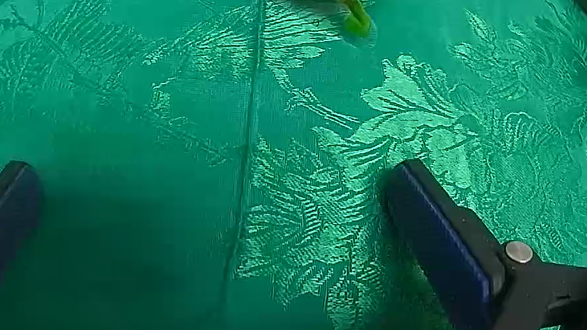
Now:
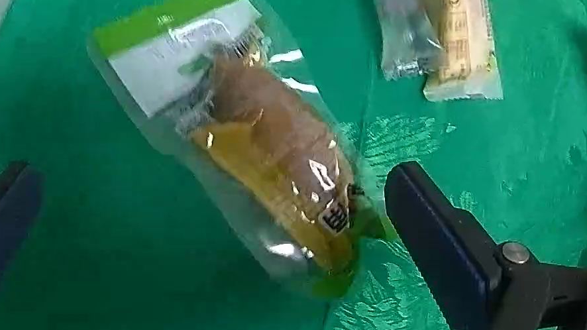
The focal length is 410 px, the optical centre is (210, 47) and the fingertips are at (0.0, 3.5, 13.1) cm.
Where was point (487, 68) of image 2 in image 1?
out of view
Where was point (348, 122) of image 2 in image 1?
[239, 11]
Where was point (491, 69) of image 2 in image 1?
out of view
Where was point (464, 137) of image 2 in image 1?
[386, 9]
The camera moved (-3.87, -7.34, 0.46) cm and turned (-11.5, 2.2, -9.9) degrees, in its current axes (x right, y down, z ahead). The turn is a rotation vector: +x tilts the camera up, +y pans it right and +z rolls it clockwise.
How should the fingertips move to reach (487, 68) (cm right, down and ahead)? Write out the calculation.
In image 1: out of view, so can't triangulate
Depth ~ 15.2 cm
Right of the camera ~ 12.3 cm
Down from the camera ~ 0.9 cm
From the fingertips = (right, down, depth) - fingertips = (12.3, 0.9, 15.2) - (0.0, 3.5, 13.1) = (12.3, -2.6, 2.1) cm
Between the fingers? no
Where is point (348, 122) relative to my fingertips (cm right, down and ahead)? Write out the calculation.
In image 1: (239, 11)
Lens distortion: small
With the camera's turn undone = (239, 11) rotated by (11.5, -2.2, 9.9) degrees = (237, -70)
Disparity in y = -70 - 122 = -192 px
Pixels from centre = -70 - 47 = -117 px
Depth = (focal length * move down - pixels from centre * move ahead) / disparity = (410 * (-7.34) - (-117) * 0.46) / (-192) = (-3009.4 - (-53.82)) / (-192) = -2955.58 / (-192) = 15.4 cm
Right of the camera ~ 5.4 cm
Down from the camera ~ 2.9 cm
From the fingertips = (right, down, depth) - fingertips = (5.4, 2.9, 15.4) - (0.0, 3.5, 13.1) = (5.4, -0.6, 2.3) cm
Between the fingers? no
